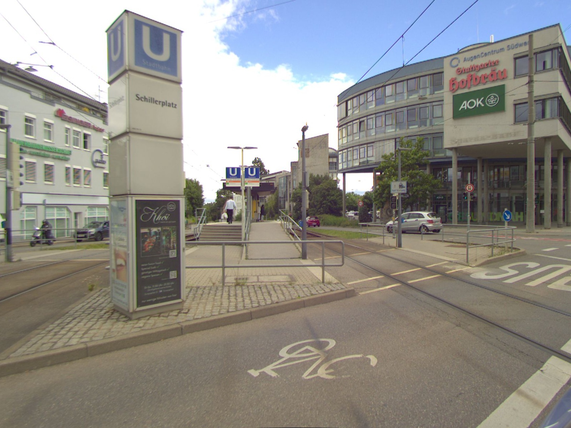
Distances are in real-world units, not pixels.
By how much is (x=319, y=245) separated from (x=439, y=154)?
30.4m

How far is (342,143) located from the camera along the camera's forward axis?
5119 centimetres

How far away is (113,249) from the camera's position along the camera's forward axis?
4907mm

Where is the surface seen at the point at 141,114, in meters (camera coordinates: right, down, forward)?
(-1.84, -1.23, 4.60)

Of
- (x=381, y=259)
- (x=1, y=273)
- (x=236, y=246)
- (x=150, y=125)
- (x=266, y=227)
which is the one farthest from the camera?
(x=266, y=227)

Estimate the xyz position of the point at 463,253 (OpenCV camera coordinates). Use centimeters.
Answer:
(616, 130, 1205)

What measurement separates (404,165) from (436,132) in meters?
8.67

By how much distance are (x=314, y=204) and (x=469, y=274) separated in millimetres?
53838

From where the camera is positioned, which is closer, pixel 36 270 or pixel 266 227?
pixel 36 270

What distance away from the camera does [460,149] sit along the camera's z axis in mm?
32221

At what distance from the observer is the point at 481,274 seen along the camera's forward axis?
26.5 feet

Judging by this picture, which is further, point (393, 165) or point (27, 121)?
point (393, 165)

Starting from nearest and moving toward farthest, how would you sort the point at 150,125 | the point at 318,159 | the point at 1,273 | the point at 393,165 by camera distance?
the point at 150,125
the point at 1,273
the point at 393,165
the point at 318,159

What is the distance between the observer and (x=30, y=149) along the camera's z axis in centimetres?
2742

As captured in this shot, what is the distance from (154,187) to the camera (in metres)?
4.73

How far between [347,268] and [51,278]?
6891 mm

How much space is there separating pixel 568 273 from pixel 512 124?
76.3ft

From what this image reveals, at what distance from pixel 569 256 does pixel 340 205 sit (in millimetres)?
47291

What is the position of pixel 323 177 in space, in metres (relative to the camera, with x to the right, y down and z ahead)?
(7.28, -6.72, 67.04)

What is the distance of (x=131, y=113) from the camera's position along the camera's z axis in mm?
4513

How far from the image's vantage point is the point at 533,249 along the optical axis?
1328 centimetres

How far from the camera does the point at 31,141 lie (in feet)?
90.1

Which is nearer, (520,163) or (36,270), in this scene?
(36,270)
